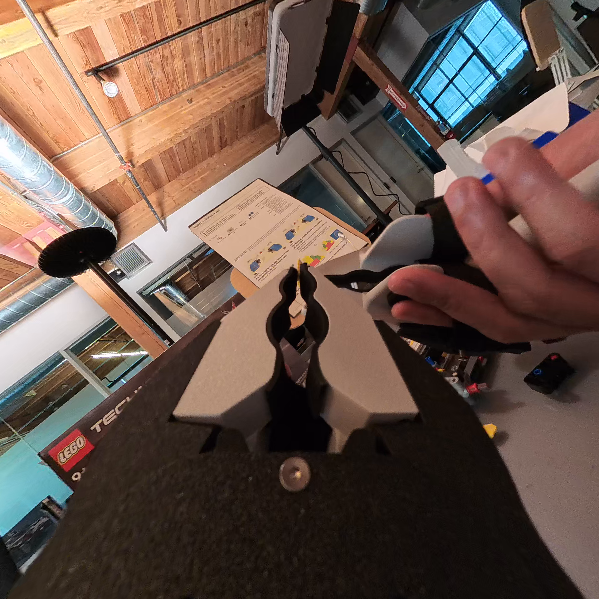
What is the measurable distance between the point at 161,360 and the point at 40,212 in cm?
289.4

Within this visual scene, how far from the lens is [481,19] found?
14.881 feet

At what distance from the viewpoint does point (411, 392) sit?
70mm

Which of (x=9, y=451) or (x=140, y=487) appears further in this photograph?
(x=9, y=451)

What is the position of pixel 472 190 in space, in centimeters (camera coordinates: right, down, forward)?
(6.9, -4.4, 10.0)

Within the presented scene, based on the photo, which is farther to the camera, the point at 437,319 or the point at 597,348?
the point at 597,348

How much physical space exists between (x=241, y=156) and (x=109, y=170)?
7.414ft

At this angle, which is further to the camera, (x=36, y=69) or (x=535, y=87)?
(x=535, y=87)

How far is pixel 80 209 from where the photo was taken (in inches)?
85.34

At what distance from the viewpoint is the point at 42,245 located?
92.65 inches

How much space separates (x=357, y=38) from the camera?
3.652 meters

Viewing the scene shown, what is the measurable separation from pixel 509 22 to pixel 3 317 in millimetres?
8533

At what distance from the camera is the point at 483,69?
4620mm

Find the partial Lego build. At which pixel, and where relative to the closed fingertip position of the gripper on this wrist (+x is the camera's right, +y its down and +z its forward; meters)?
(460, 372), offset (0.140, 0.078, 0.066)

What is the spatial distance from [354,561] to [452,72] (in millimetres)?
7102

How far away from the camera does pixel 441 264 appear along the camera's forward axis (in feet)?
0.485

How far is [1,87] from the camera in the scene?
6.190 ft

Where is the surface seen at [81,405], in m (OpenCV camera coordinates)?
(-2.978, 1.452, 3.434)
